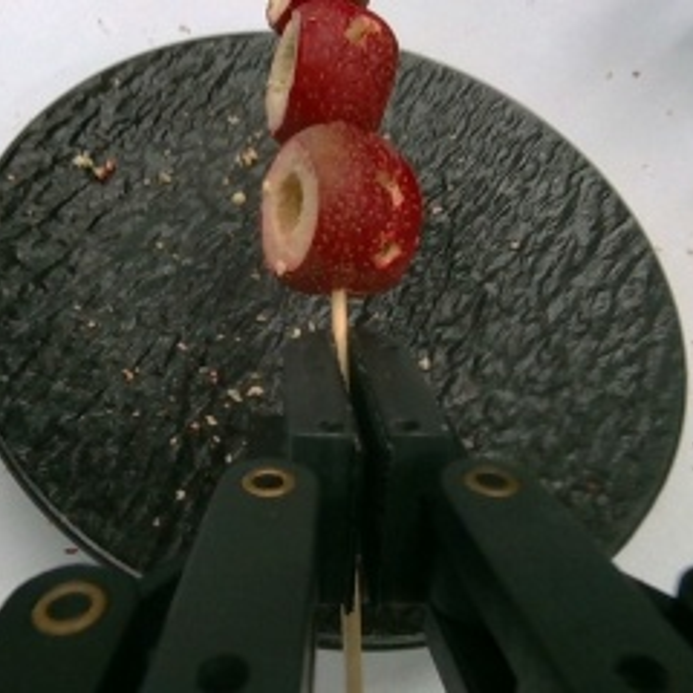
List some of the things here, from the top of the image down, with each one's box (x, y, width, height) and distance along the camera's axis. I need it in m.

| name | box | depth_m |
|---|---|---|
| red fruit | [266, 0, 132, 141] | 0.123 |
| red fruit | [263, 121, 159, 174] | 0.111 |

